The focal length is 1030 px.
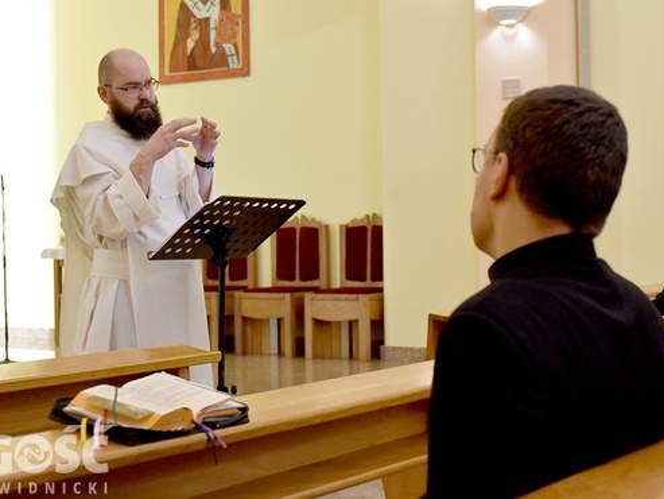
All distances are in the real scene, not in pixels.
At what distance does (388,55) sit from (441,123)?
0.77 m

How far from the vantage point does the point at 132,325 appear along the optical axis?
169 inches

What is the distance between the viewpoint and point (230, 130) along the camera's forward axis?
10.5 m

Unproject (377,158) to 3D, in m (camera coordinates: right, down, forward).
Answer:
(0.44, -0.86, 9.74)

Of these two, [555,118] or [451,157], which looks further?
[451,157]

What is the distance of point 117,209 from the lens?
3.99 metres

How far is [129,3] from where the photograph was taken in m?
11.0

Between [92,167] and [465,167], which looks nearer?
[92,167]

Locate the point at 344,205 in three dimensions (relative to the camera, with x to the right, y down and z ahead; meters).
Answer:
(0.12, -0.42, 9.88)

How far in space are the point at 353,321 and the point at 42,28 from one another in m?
5.14

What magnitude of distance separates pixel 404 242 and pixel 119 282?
15.9ft

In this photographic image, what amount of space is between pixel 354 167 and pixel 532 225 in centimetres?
814

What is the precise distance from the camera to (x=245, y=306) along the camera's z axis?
956cm

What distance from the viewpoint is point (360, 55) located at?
979cm

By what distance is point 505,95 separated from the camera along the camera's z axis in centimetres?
817

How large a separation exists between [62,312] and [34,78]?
7814mm

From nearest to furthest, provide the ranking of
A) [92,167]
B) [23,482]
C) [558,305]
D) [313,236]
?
[558,305] < [23,482] < [92,167] < [313,236]

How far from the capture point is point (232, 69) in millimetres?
10455

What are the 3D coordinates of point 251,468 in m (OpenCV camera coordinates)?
(-0.21, 0.57, 2.66)

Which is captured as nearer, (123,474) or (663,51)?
(123,474)

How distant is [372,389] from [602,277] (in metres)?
1.42

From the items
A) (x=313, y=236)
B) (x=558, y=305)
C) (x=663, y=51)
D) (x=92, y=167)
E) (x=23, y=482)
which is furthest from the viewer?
(x=313, y=236)

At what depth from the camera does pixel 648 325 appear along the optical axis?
1.84m
